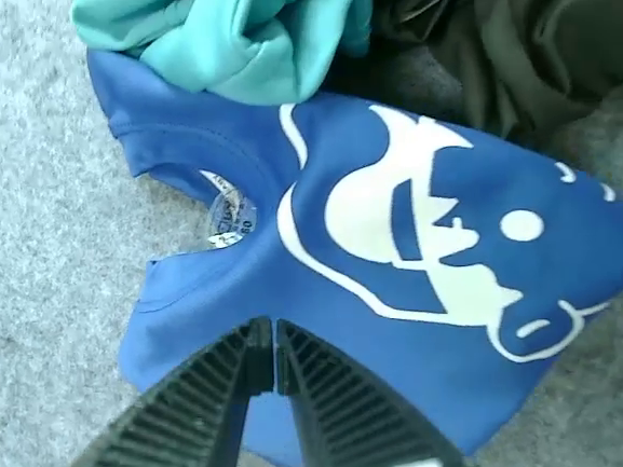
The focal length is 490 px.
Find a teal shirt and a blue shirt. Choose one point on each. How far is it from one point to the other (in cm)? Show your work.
Teal shirt: pixel (252, 46), depth ≈ 13.3 cm
Blue shirt: pixel (450, 255), depth ≈ 16.5 cm
Gap in the image plane ≈ 8.6 cm
Depth gap = 16.5 - 13.3 = 3.2 cm
Distance = sqrt(gap in the image plane^2 + depth gap^2) = sqrt(8.6^2 + 3.2^2) = 9.2 cm
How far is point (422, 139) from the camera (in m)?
0.156
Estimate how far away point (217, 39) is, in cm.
13.7
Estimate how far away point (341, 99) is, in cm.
16.5
